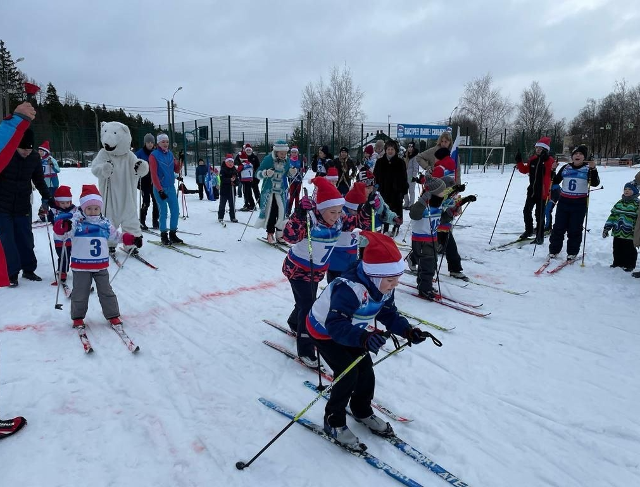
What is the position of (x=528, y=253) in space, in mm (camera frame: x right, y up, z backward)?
(3784, -190, -7543)

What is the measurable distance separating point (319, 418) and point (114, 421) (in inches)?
56.6

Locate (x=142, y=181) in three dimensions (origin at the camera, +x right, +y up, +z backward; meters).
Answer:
(-4.05, 1.42, -9.45)

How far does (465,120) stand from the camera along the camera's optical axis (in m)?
49.8

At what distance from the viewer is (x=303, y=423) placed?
293 cm

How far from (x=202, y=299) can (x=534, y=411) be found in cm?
390

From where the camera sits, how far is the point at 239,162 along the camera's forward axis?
13.8m

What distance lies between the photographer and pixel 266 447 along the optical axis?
249 centimetres

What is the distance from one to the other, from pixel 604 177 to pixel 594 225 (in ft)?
49.4

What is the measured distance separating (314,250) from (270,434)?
5.05ft

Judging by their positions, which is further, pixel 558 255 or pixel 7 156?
pixel 558 255

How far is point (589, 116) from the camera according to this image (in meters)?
65.7

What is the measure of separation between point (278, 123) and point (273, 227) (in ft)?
53.3

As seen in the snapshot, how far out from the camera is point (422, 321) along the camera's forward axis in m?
4.69

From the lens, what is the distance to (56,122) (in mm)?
44719

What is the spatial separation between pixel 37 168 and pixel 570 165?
826 centimetres

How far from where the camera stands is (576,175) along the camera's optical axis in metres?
6.88

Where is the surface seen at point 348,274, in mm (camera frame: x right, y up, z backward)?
(183, -197, -2660)

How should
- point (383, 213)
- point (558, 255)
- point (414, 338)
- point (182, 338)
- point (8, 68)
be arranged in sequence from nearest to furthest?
point (414, 338)
point (182, 338)
point (383, 213)
point (558, 255)
point (8, 68)

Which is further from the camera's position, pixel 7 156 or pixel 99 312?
pixel 99 312

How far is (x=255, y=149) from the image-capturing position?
2375cm

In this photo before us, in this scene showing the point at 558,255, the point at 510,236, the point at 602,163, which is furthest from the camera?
the point at 602,163

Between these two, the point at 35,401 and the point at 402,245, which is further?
the point at 402,245
